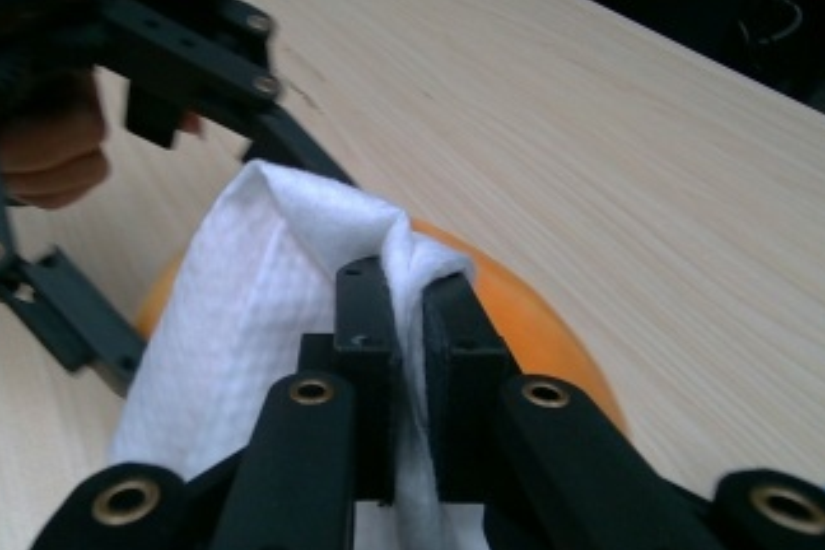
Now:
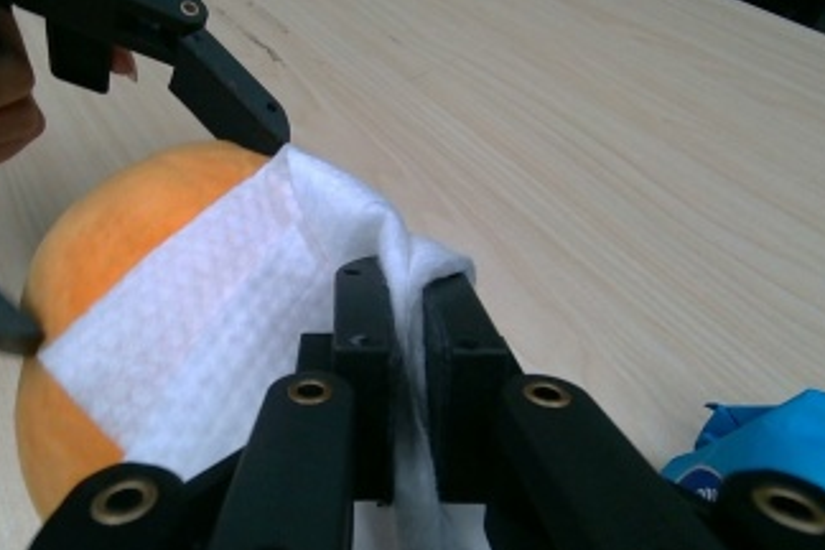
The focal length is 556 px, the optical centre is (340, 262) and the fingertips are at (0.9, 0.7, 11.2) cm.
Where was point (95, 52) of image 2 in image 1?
[167, 112]
